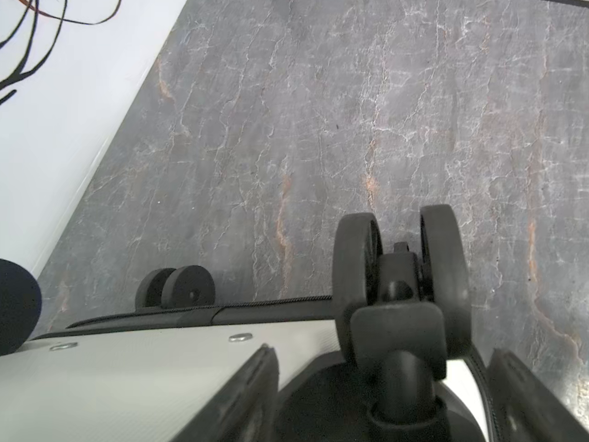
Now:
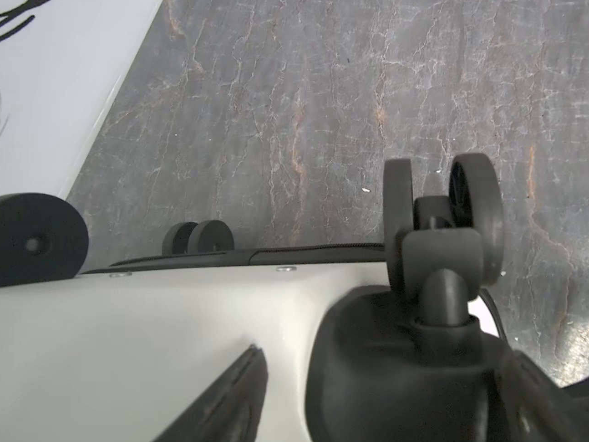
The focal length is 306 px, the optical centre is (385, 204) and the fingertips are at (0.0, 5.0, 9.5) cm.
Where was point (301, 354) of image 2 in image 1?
out of view
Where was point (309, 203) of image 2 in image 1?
[294, 280]
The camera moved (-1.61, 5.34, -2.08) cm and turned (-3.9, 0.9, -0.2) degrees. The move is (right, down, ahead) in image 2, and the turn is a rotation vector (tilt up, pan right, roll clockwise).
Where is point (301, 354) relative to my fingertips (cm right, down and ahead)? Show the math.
Same point in image 1: out of view, so can't triangulate
Estimated depth ≈ 10.2 cm
Right of the camera ≈ -2.8 cm
Down from the camera ≈ 4.7 cm
Offset = (right, down, depth) − fingertips = (-2.8, 4.7, 10.2) − (0.0, 5.0, 9.5) = (-2.8, -0.3, 0.7) cm
If I closed now, would that point be between the fingertips? maybe
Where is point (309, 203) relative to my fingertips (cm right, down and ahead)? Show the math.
Same point in image 1: (294, 280)
Lens distortion: small, but non-square pixels can throw off triangulation
Estimated depth ≈ 34.1 cm
Right of the camera = (x − centre x) × depth ÷ focal length = (309 − 385) × 34.1 ÷ 306 = -8.5 cm
Down from the camera = (y − centre y) × depth ÷ focal length = (203 − 204) × 34.1 ÷ 306 = -0.1 cm
Offset = (right, down, depth) − fingertips = (-8.5, -0.1, 34.1) − (0.0, 5.0, 9.5) = (-8.5, -5.1, 24.6) cm
If I closed now, would that point be between the fingertips? no
